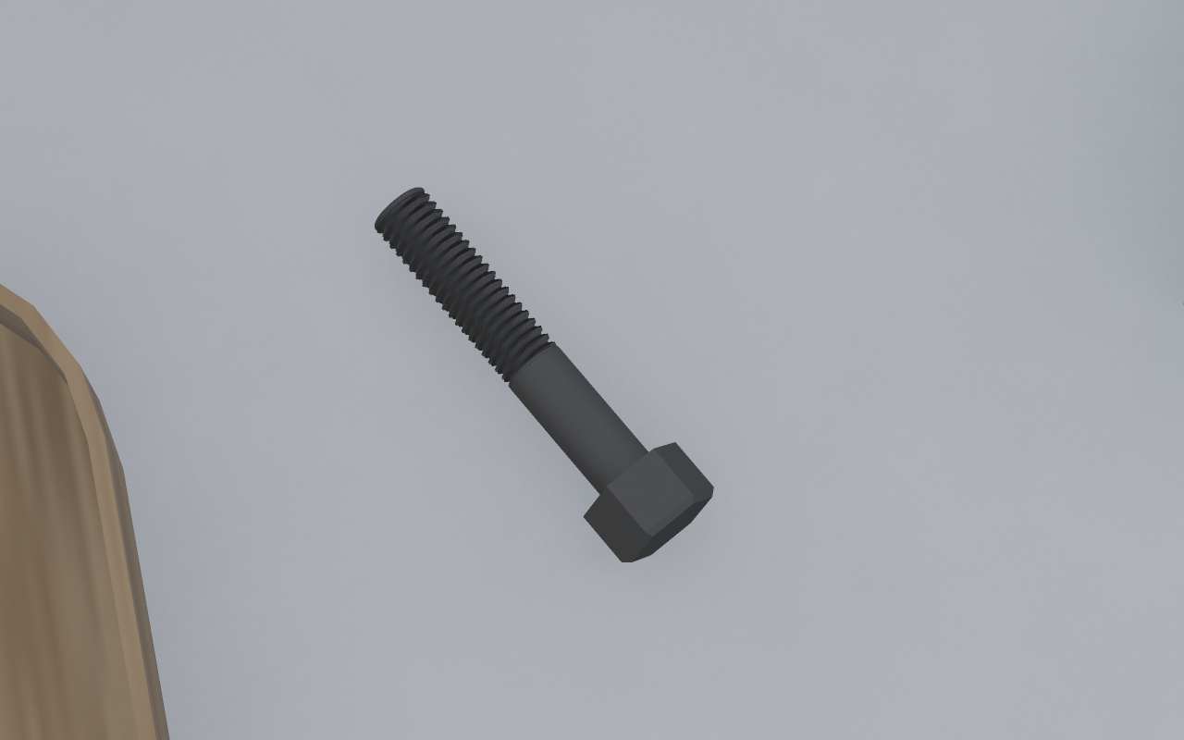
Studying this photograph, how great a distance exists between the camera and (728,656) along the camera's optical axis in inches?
20.05

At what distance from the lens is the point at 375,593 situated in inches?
20.15

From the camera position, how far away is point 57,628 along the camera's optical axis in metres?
0.51

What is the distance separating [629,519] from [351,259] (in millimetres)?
63

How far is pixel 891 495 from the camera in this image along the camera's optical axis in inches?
20.31

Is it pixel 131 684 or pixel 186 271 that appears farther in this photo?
pixel 186 271

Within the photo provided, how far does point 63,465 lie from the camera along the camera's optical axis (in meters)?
0.51

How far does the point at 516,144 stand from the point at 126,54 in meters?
0.06

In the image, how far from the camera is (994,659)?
50.9 centimetres

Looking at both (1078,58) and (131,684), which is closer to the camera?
(131,684)

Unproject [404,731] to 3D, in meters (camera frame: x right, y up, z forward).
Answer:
(-0.028, -0.054, 0.506)

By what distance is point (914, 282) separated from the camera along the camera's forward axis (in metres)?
0.52

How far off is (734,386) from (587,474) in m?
0.03

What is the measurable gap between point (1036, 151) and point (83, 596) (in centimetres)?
16.2

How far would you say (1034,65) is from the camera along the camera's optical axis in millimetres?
534

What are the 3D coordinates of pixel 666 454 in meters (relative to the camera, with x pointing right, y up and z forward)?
(0.011, -0.013, 0.503)

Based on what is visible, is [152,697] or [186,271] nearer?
[152,697]
